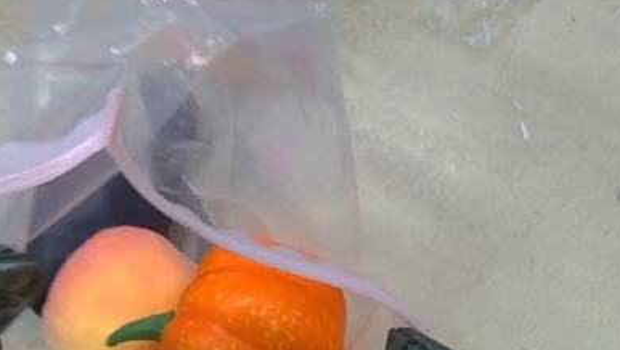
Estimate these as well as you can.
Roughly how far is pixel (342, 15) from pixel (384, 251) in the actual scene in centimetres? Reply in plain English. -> The Euclidean distance from pixel (342, 15) to pixel (384, 251) measures 13.8cm.
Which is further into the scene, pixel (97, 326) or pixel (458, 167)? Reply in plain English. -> Comparing pixel (458, 167) and pixel (97, 326), the more distant object is pixel (458, 167).
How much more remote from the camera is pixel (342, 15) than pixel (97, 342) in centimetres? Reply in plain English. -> The depth of pixel (342, 15) exceeds that of pixel (97, 342) by 15.3cm.
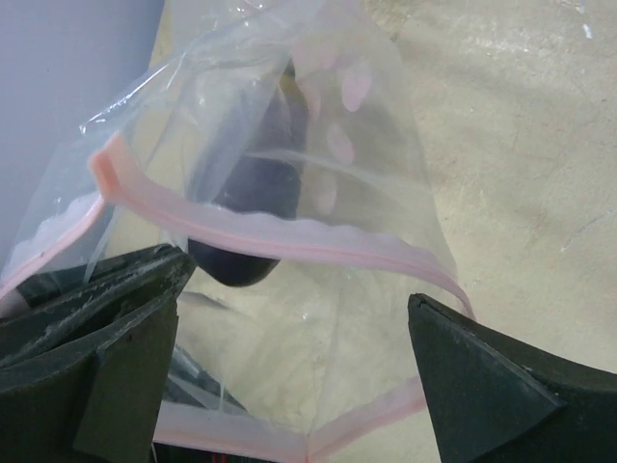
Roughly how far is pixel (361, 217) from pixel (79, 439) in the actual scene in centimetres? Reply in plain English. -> The Euclidean distance from pixel (361, 217) to pixel (79, 439) measures 24.9cm.
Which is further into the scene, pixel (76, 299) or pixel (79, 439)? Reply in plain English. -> Comparing pixel (79, 439) and pixel (76, 299), the more distant object is pixel (76, 299).
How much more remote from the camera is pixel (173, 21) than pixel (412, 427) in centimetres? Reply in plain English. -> The depth of pixel (173, 21) exceeds that of pixel (412, 427) by 15.4cm.
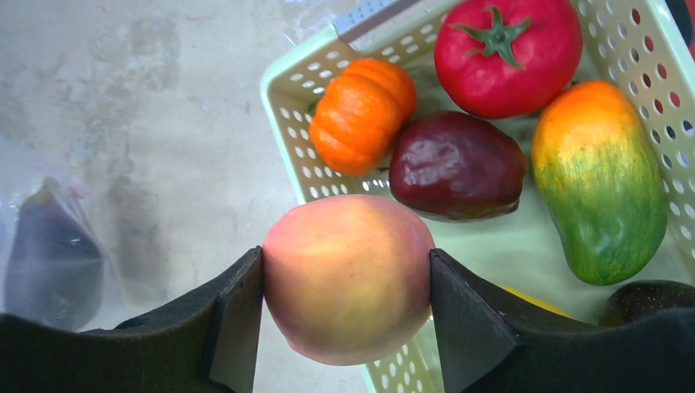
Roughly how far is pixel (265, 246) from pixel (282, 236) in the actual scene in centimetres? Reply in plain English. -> The Euclidean distance from pixel (265, 246) to pixel (282, 236) measures 1.0cm.
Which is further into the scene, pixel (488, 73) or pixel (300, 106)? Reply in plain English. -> Comparing pixel (300, 106) and pixel (488, 73), the more distant object is pixel (300, 106).
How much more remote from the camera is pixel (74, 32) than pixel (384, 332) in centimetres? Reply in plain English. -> The depth of pixel (74, 32) exceeds that of pixel (384, 332) by 30.2cm.
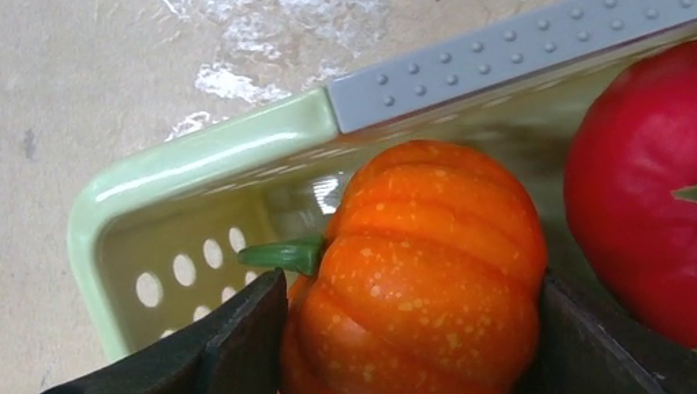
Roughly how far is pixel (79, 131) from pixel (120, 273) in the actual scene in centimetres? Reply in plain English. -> The Euclidean distance from pixel (79, 131) to pixel (120, 273) measures 10.4cm.
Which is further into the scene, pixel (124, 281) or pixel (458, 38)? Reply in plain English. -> Comparing pixel (458, 38) and pixel (124, 281), the more distant object is pixel (124, 281).
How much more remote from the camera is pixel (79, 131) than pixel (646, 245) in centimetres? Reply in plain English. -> The depth of pixel (79, 131) exceeds that of pixel (646, 245) by 9.4cm.
